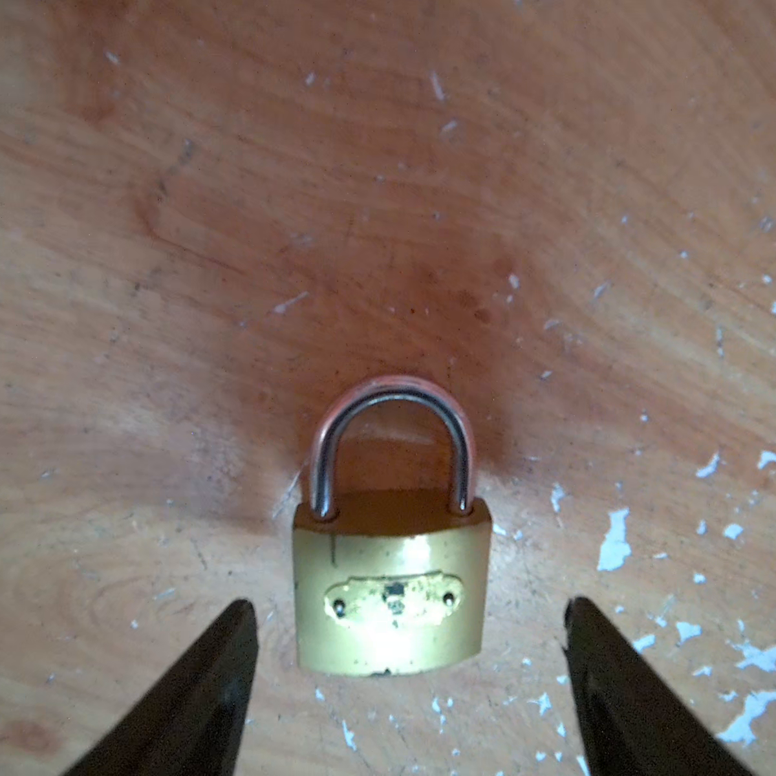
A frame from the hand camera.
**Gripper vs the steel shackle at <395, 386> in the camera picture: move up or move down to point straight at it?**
Camera frame says up.

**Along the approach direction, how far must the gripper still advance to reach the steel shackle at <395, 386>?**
2.7 cm in the pointing direction.

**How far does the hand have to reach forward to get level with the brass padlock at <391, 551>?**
Estimated 1.1 cm.

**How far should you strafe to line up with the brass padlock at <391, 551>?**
Probably 0.3 cm left.

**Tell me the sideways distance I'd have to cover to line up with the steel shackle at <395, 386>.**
0.2 cm left to line up with the steel shackle at <395, 386>.

